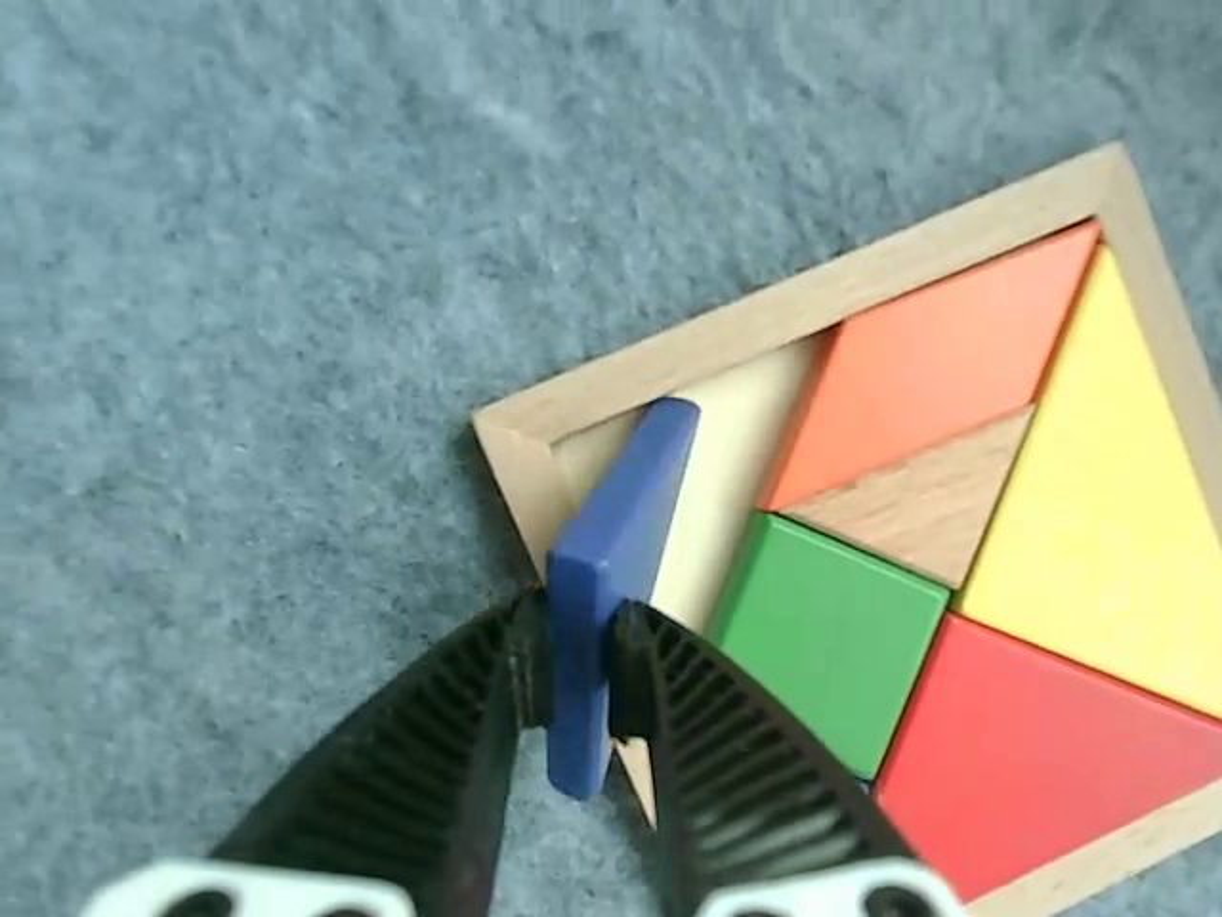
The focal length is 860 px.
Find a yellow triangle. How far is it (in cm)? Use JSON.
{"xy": [1098, 497], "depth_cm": 14.9}
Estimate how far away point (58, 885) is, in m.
0.140
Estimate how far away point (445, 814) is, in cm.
8.4
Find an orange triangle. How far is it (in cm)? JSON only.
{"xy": [936, 365], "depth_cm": 14.6}
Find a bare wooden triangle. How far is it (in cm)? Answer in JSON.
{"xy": [927, 505], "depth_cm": 14.6}
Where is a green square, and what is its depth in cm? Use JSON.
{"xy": [821, 619], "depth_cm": 14.4}
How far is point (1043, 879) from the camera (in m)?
0.151
